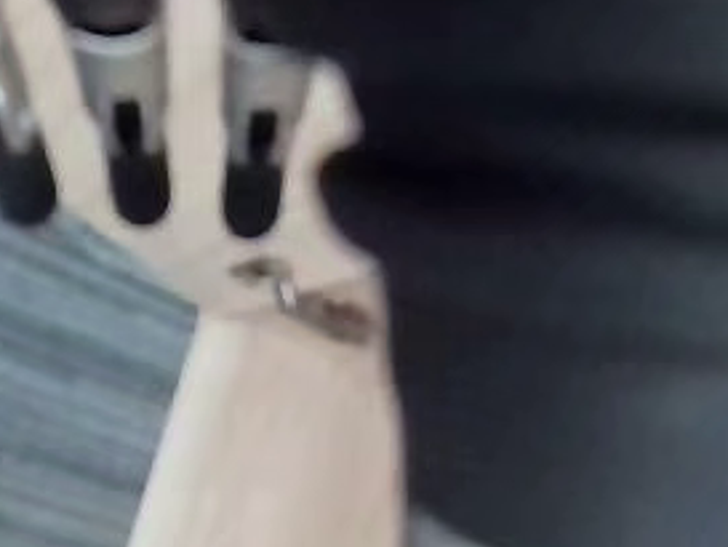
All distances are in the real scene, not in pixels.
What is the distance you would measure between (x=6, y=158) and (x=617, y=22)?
5.54 inches

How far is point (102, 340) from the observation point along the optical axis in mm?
606

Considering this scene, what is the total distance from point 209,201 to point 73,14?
1.115 ft

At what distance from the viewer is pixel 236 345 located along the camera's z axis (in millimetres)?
601

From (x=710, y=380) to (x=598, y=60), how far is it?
0.140ft

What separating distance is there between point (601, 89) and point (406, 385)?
0.157 ft

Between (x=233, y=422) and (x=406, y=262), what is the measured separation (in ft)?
1.736

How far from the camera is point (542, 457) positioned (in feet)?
0.277

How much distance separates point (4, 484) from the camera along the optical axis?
539 mm

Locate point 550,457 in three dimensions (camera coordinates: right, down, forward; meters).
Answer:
(0.018, 0.018, 0.084)

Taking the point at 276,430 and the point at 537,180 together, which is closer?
the point at 537,180

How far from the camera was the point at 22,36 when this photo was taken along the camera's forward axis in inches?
16.09

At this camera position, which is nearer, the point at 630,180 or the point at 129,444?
the point at 630,180

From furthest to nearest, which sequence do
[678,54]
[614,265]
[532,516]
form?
[532,516]
[614,265]
[678,54]

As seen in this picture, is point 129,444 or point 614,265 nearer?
point 614,265

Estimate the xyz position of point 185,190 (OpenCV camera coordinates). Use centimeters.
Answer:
(-10.4, -4.9, 47.2)

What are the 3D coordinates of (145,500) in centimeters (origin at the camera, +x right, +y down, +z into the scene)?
(-16.8, 17.2, 59.5)

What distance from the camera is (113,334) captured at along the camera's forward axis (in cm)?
61.2

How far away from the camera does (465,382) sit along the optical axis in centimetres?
8.3

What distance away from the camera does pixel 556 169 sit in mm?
49

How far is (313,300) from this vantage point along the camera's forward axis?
538mm

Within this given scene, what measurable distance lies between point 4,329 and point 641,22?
23.15 inches

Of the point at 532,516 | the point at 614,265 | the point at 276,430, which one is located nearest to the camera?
the point at 614,265
